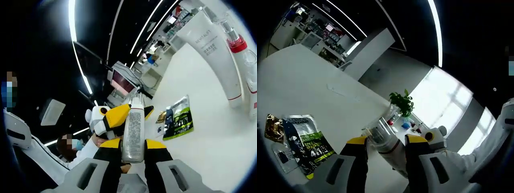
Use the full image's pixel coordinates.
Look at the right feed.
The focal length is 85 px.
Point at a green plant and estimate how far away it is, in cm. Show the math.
Position in the image: (402, 102)
Edges: (399, 93), (405, 117)
Apparent size = sqrt((405 - 399)^2 + (117 - 93)^2) = 25 px
True size: about 32.8 cm
Depth = focal length * true size / apparent size = 85 * 32.8 / 25 = 111.5 cm
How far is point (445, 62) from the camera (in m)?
2.17
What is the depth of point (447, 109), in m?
2.05
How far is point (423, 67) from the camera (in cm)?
279.9
